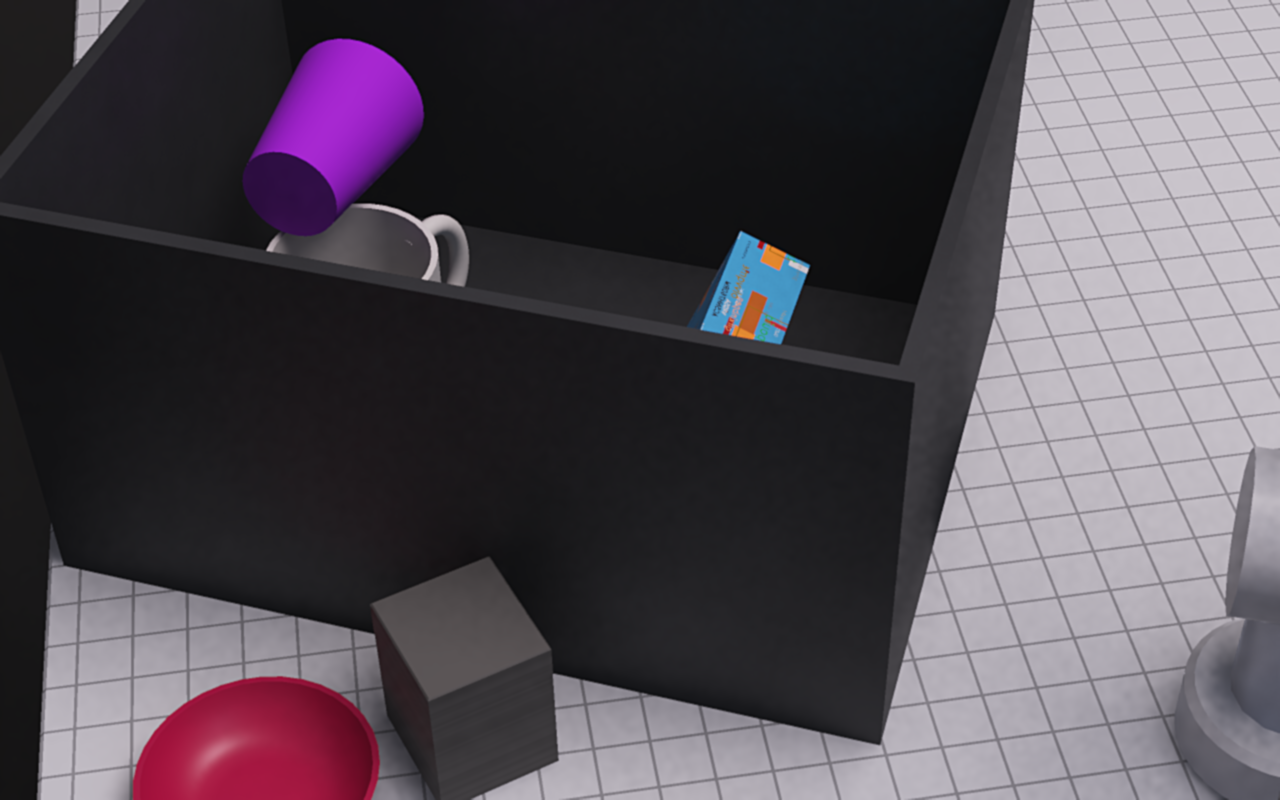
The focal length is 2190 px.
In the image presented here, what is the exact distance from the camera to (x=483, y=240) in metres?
1.225

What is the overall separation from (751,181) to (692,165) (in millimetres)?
32

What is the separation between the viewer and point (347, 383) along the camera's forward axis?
2.983ft

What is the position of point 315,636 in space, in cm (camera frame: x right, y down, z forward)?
(-15.1, 11.0, 102.1)

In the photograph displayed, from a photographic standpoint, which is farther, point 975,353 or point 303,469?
point 975,353

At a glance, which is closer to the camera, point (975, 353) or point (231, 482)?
point (231, 482)

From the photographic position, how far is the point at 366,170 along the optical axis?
106.6cm

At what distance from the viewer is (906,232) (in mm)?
1148

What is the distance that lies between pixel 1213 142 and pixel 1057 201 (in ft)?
0.367

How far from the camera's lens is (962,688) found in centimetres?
99.3

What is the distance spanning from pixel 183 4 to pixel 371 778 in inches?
15.17

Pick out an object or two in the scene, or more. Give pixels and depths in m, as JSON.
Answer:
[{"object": "box", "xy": [466, 681], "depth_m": 0.901}]

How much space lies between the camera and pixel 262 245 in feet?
3.932

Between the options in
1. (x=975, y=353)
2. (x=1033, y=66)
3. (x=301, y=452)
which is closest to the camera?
(x=301, y=452)

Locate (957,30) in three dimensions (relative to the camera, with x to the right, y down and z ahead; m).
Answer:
(0.153, -0.178, 1.056)

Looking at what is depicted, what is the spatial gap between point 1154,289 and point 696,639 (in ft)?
1.254

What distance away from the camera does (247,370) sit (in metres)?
0.922

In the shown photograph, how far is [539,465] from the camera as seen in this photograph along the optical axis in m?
0.909
